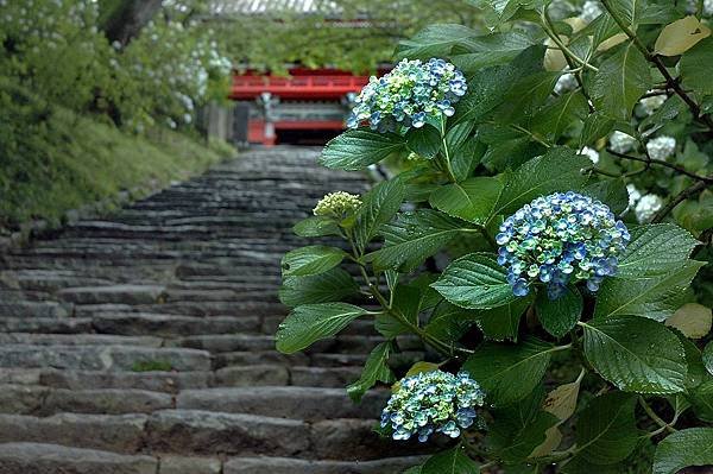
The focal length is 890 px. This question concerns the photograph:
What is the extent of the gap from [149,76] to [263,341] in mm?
6524

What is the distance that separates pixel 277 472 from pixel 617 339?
96.7 inches

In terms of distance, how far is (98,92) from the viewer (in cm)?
1127

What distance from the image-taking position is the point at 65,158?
31.1 feet

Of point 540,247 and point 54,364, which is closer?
point 540,247

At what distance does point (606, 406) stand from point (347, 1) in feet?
36.6

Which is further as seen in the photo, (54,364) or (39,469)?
(54,364)

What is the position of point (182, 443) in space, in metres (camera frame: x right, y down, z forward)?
(-0.77, 0.91, 3.92)

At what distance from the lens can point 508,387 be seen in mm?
1562

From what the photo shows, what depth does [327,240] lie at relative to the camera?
25.5 feet

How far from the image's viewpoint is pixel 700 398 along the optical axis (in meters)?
1.64

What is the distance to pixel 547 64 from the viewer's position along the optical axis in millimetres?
2199

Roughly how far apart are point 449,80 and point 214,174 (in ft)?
38.1

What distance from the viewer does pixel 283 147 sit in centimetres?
1816

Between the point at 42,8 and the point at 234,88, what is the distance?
13.9 meters

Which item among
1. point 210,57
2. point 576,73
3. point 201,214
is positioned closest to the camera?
point 576,73

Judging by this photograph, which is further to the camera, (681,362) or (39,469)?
(39,469)

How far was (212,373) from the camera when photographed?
4.64 meters

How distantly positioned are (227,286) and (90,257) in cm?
168

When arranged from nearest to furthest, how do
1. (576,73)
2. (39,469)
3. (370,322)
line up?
(576,73), (39,469), (370,322)

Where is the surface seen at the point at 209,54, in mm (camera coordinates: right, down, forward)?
(-2066, -2576, 12531)

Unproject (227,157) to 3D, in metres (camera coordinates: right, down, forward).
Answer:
(-2.23, -1.38, 15.38)

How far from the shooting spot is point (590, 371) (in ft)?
5.72
